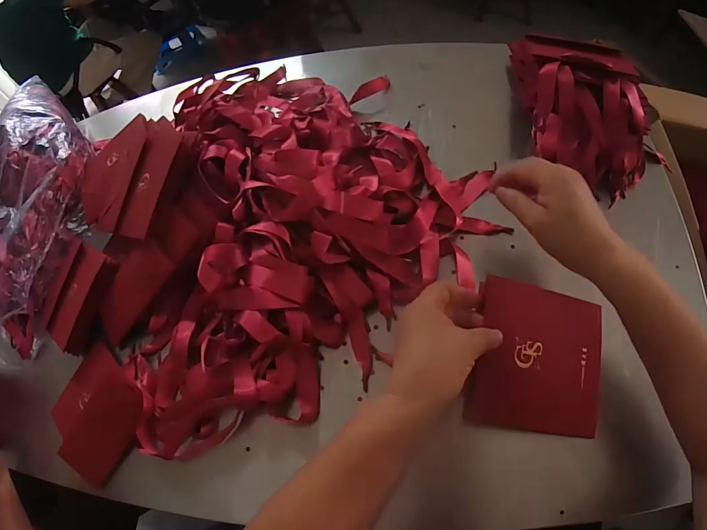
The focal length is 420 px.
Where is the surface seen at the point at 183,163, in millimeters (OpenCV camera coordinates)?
(-203, -128, 461)

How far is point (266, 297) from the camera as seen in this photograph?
399 mm

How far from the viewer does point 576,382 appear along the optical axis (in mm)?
350

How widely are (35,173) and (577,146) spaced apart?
2.557 feet

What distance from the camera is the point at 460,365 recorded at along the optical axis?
1.000 feet

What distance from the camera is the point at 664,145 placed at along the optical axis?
1.631 feet

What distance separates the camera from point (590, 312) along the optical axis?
14.95 inches

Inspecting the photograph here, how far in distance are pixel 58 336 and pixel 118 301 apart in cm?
11.5

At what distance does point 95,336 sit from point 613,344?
61.6 cm

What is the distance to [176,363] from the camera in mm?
417

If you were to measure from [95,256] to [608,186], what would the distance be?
0.656m

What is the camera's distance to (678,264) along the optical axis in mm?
390

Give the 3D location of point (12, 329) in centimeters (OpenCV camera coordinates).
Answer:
(-55.3, 7.5, 49.9)

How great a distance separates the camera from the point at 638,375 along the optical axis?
358 millimetres

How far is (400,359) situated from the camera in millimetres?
314

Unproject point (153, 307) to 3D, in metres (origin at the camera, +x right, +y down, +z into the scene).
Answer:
(-0.232, 0.042, 0.442)
